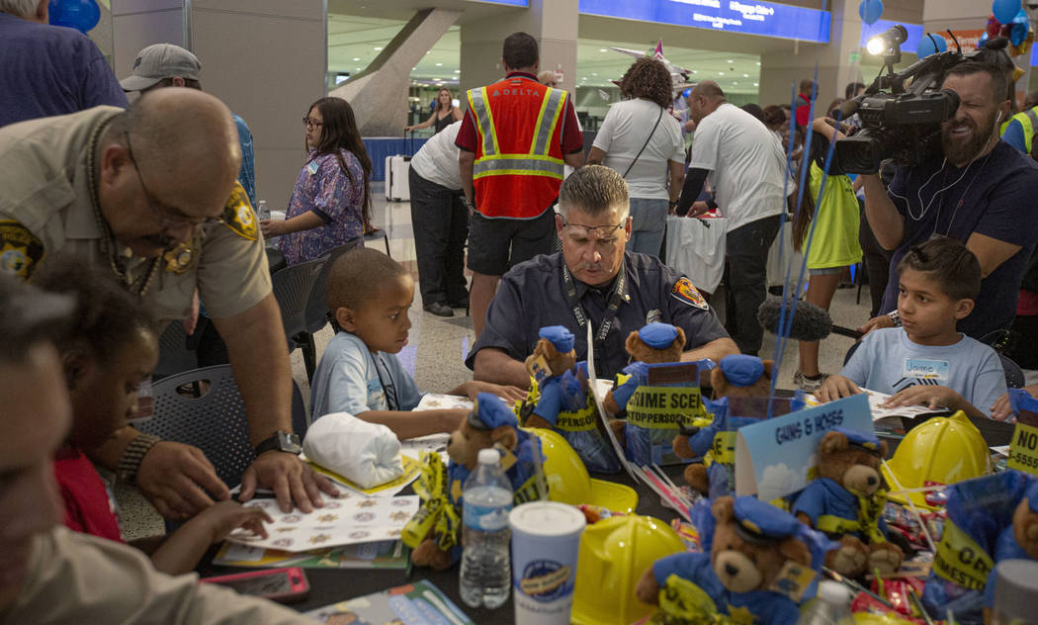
Measured from the camera, the farther of the point at (555, 464) and the blue police teddy bear @ (737, 567) is the point at (555, 464).
Between the yellow plastic hard hat @ (618, 568) and the point at (189, 169), the one more in the foreground is the yellow plastic hard hat @ (618, 568).
Along the camera's viewing axis, the beaded lanyard @ (105, 227) is 5.7 feet out.
Along the camera's viewing axis, the video camera @ (900, 109) is 8.2 feet out.
The plastic water bottle @ (485, 534) has a depth from the camera of 4.6 feet.
Between the point at (930, 103) and the point at (54, 194), the one more in the foreground is the point at (54, 194).
